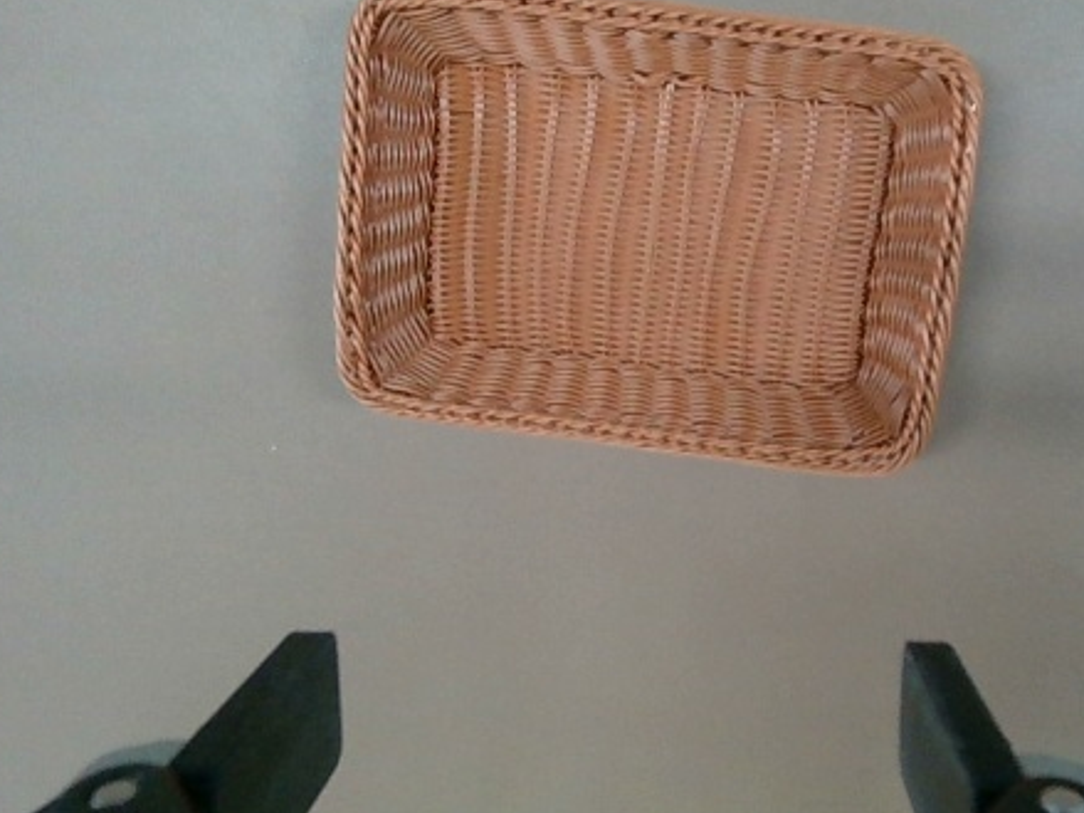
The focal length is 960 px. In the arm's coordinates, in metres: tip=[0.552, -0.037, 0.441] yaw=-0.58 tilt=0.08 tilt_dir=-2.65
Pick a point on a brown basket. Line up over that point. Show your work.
Brown basket: pixel (655, 223)
Going straight down, the gripper lands at: (691, 322)
Offset right in the picture ≈ -0.020 m
Offset up in the picture ≈ 0.062 m
Picture right, in the arm's axes = (cos(yaw), sin(yaw)) = (cos(-0.58), sin(-0.58)) = (0.836, -0.548)
Picture up, in the arm's axes = (-sin(yaw), cos(yaw)) = (0.548, 0.836)
Move = offset right · picture right + offset up · picture up = -0.020 · (0.836, -0.548) + 0.062 · (0.548, 0.836) = (0.017, 0.063) m
New position = tip + move = (0.552, -0.037) + (0.017, 0.063) = (0.569, 0.026) m
Distance to move = √(0.017² + 0.063²) = 0.065 m
Lined up before moving (within 0.02 m)? 0.065 ≥ 0.02, so no
